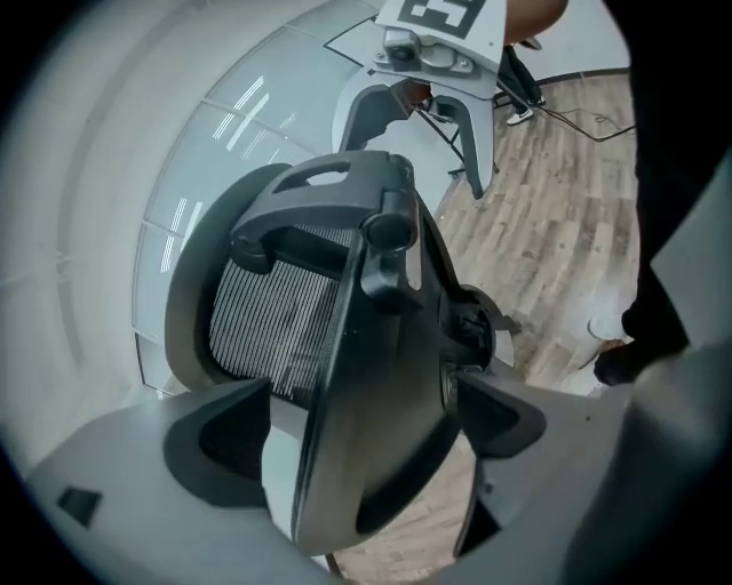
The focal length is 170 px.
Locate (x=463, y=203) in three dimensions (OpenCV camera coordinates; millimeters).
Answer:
(870, -795, 1321)

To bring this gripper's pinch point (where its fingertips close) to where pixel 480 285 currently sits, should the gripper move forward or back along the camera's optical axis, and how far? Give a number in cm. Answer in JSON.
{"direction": "forward", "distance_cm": 86.2}

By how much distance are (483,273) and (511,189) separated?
2.409ft

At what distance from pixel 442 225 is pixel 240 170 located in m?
1.73

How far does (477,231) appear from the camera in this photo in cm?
111.7

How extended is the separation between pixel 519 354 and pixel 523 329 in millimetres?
128

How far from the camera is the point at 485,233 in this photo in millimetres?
1054

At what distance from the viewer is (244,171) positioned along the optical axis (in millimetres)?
953

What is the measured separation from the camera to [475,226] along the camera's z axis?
3.766 feet

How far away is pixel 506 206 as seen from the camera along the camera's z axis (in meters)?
0.96

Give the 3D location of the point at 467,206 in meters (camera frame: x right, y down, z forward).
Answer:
(0.874, -0.751, 1.278)

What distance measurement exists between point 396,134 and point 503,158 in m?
0.99

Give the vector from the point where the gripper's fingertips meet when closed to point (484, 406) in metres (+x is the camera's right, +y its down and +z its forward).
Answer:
(0.057, 0.009, -0.036)

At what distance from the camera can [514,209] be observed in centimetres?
90.1

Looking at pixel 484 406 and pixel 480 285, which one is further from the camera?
pixel 480 285

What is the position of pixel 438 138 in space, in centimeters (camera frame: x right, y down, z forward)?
(73.9, -157.6, 133.5)

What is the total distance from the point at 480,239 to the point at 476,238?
43mm

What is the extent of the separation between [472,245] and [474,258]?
0.400 feet

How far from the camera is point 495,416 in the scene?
6.3cm

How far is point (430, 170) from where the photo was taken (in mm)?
1448

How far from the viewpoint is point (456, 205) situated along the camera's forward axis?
4.560 feet
